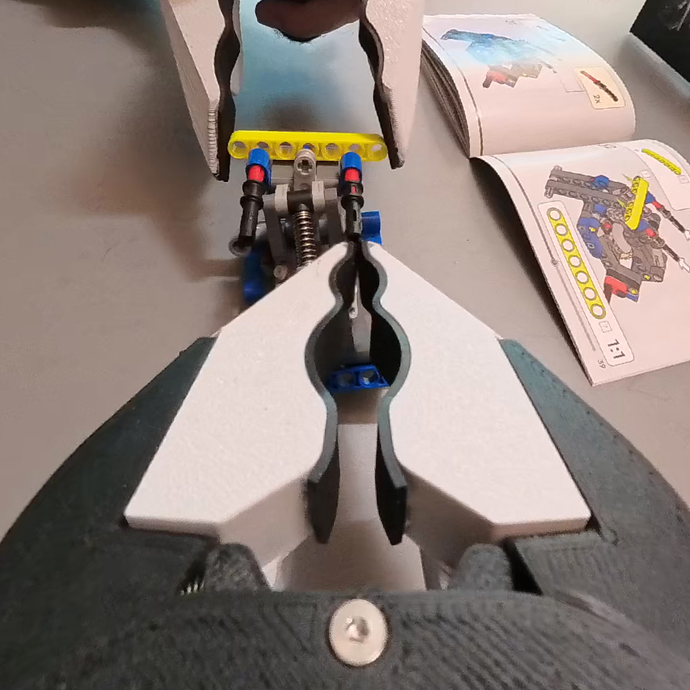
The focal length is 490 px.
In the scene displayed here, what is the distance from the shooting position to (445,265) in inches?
8.65

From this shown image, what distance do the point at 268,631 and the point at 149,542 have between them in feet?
0.069

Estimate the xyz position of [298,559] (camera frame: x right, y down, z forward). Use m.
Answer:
(-0.014, 0.065, 0.163)

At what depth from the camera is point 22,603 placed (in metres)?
0.060

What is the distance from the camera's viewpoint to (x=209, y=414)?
8.1 cm

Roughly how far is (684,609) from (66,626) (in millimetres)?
68

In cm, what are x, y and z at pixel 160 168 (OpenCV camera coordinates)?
(-8.7, -8.5, 22.7)

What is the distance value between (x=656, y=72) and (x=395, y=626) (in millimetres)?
391

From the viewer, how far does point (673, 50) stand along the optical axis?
300 mm

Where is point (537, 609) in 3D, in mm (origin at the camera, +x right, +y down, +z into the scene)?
(20, 27, 55)

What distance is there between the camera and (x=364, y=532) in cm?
16.9

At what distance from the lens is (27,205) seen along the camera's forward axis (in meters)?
0.211

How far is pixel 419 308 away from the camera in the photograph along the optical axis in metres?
0.102

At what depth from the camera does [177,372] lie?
89 millimetres

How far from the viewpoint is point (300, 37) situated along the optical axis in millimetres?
228
